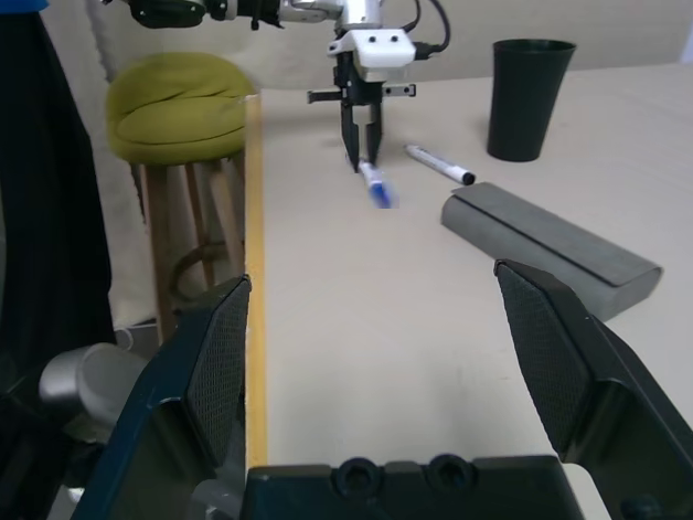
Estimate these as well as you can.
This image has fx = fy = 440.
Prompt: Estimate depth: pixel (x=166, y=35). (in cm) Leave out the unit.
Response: 97.8

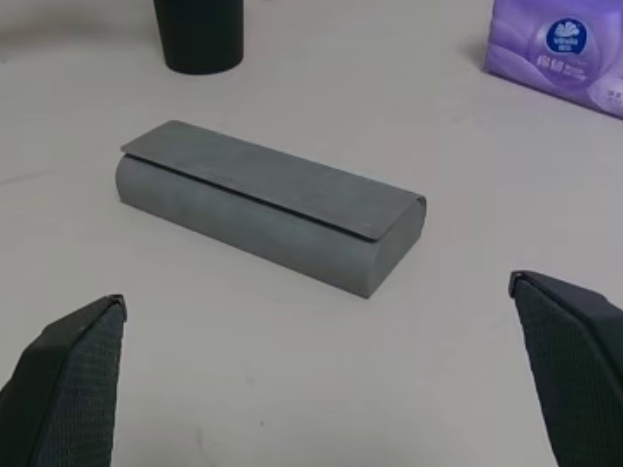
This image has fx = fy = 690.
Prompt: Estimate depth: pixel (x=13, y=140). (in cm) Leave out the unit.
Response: 43.7

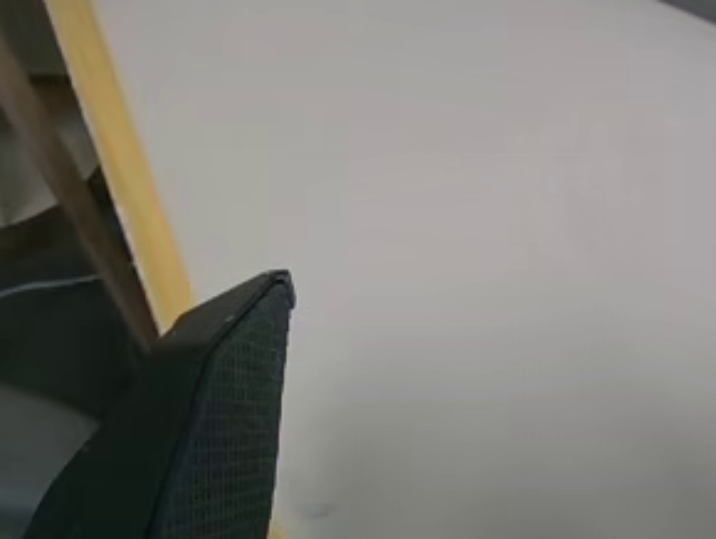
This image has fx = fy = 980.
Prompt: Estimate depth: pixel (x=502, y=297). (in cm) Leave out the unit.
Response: 26.4

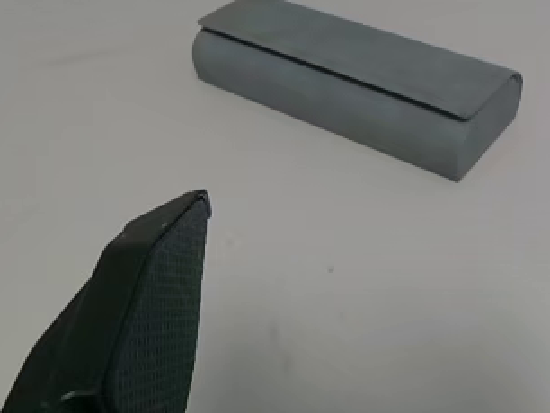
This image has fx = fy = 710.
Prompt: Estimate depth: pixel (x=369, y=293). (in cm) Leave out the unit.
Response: 25.9

